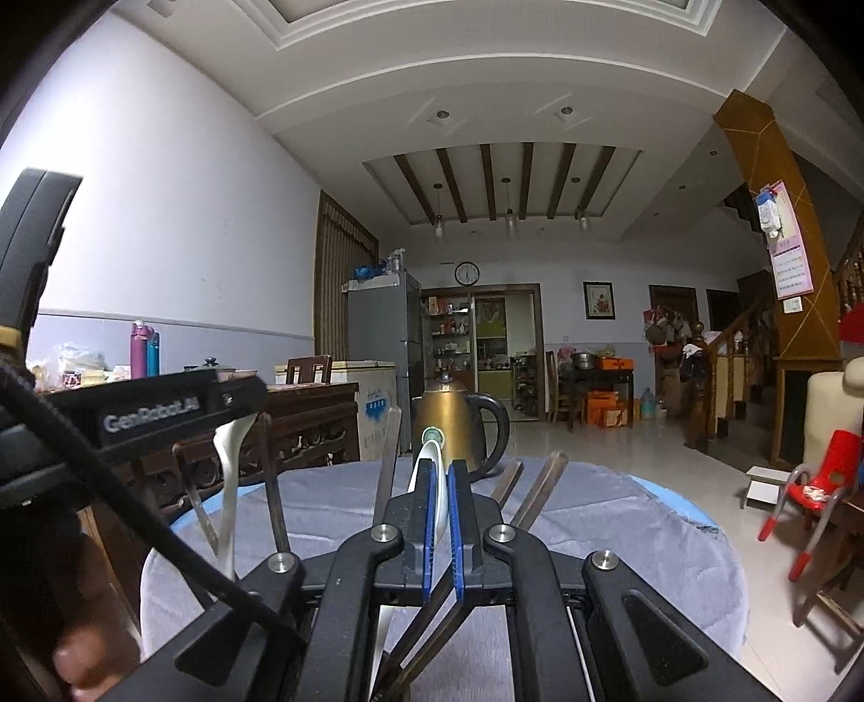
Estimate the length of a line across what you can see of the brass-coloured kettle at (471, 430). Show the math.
True size ~ 20.5 cm
Edge pixels: (413, 411), (507, 443)
Size in the image = sqrt((507 - 413)**2 + (443 - 411)**2) = 99 px
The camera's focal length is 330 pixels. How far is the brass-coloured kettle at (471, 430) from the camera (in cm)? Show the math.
Depth = focal length * true size / size in the image = 330 * 20.5 / 99 = 68.3 cm
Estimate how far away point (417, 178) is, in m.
2.953
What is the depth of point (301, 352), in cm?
251.5
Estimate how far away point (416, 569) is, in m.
0.070
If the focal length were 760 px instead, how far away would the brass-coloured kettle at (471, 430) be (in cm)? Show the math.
Depth = focal length * true size / size in the image = 760 * 20.5 / 99 = 157.4 cm
